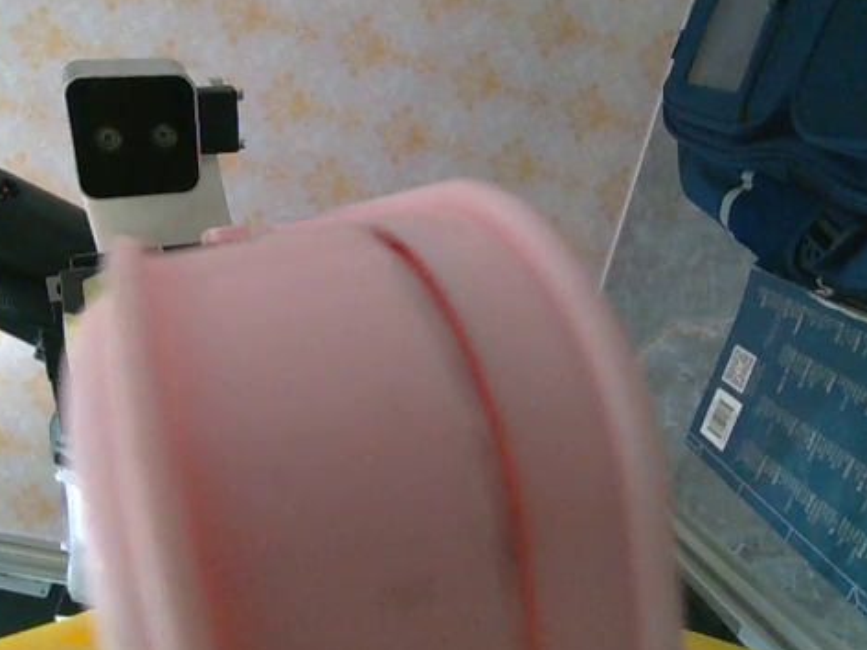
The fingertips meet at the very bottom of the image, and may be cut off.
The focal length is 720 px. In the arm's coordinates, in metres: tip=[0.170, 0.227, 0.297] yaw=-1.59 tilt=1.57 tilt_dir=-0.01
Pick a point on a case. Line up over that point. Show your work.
Case: pixel (373, 515)
Spot straight below the gripper: right of the picture
Error right in the picture: about 0.037 m (as if seen from straight overhead; perspective puts the point's pixel left of the landing spot)
Error up in the picture: about -0.024 m
Picture right, in the arm's axes = (cos(yaw), sin(yaw)) = (cos(-1.59), sin(-1.59)) = (-0.019, -1.000)
Picture up, in the arm's axes = (-sin(yaw), cos(yaw)) = (1.000, -0.019)
Move = error right * picture right + error up * picture up = 0.037 * (-0.019, -1.000) + (-0.024) * (1.000, -0.019) = (-0.025, -0.037) m
New position = tip + move = (0.170, 0.227) + (-0.025, -0.037) = (0.145, 0.190) m
Length of the move = sqrt((-0.025)^2 + (-0.037)^2) = 0.045 m
Lined up already (within 0.02 m)? 0.045 >= 0.02, so no
